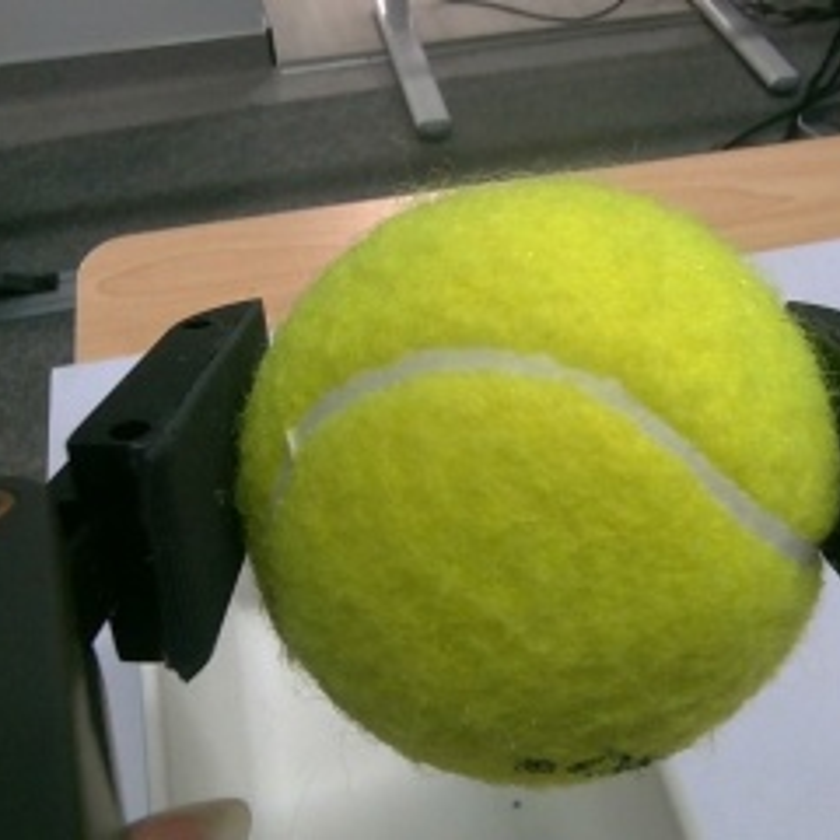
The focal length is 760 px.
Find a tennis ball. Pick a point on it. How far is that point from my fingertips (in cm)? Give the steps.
Where the fingertips would meet: at (505, 387), depth ≈ 10.8 cm
Tennis ball: at (537, 474), depth ≈ 7.2 cm
Ahead = object depth − fingertip depth = 7.2 − 10.8 = -3.6 cm
Right of the fingertips ≈ 0.1 cm
Down from the fingertips ≈ 1.0 cm
Straight-line distance = √(ahead² + right² + down²) = √((-3.6)² + 0.1² + 1.0²) = 3.7 cm
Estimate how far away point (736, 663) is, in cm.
8.0
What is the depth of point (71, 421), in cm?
29.5
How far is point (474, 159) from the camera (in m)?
1.475
